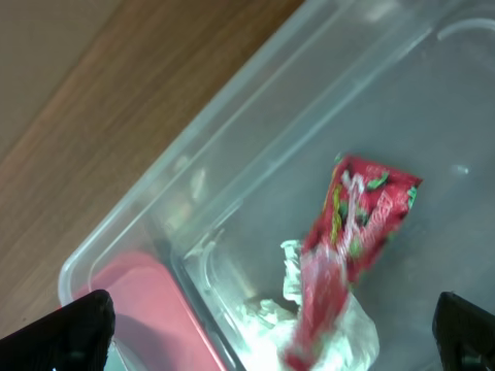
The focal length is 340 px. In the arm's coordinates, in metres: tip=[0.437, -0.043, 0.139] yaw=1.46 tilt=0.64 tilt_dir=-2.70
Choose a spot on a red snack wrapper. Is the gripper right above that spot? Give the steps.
Red snack wrapper: at (365, 223)
Where the gripper would land: (335, 266)
Offset right in the image ≈ 0.017 m
Offset up in the image ≈ 0.023 m
Image right, in the arm's axes = (cos(yaw), sin(yaw)) = (cos(1.46), sin(1.46)) = (0.111, 0.994)
Image up, in the arm's axes = (-sin(yaw), cos(yaw)) = (-0.994, 0.111)
Move = offset right · image right + offset up · image up = 0.017 · (0.111, 0.994) + 0.023 · (-0.994, 0.111) = (-0.021, 0.019) m
Goal = tip + move = (0.437, -0.043) + (-0.021, 0.019) = (0.416, -0.024) m
Distance to move = √((-0.021)² + 0.019²) = 0.028 m
Lined up (within 0.02 m)? 0.028 ≥ 0.02, so no
